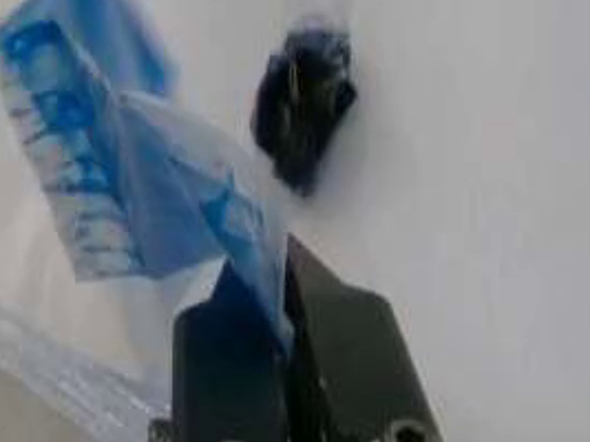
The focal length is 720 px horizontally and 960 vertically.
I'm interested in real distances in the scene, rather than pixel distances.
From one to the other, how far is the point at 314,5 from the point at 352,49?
3.2 centimetres

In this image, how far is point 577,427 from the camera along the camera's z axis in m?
0.382

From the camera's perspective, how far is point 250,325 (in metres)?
0.118

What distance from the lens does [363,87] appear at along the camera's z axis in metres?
0.432

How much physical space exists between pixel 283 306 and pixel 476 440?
301mm

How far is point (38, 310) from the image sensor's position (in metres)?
0.508

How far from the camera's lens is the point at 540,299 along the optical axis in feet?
1.288

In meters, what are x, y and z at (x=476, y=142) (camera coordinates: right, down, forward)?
(0.096, -0.031, 0.409)

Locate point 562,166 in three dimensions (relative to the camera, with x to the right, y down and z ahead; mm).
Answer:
(136, -20, 394)

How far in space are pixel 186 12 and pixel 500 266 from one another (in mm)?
230

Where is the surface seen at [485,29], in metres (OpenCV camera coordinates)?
(0.101, -0.077, 0.411)

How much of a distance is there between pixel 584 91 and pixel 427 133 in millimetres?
79

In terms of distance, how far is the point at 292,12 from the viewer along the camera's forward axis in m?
0.450

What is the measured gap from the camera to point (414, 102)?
422 mm

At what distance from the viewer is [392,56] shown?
0.428 meters

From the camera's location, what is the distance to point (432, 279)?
1.350ft

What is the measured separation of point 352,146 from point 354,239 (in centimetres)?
4.1
